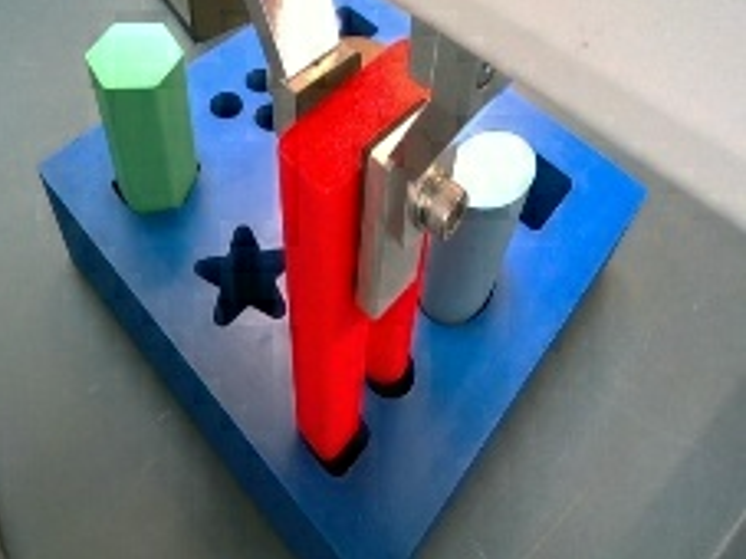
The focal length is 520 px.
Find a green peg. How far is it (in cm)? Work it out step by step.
Pixel: (136, 67)
Edges: (106, 125), (186, 105)
Apparent span = √((186 − 106)² + (125 − 105)²) = 82 px
Actual span ≈ 3.5 cm
Depth = focal length × actual span ÷ apparent span = 520 × 3.5 ÷ 82 = 22.2 cm
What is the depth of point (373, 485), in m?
0.196
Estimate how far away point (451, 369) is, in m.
0.220
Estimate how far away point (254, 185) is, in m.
0.261
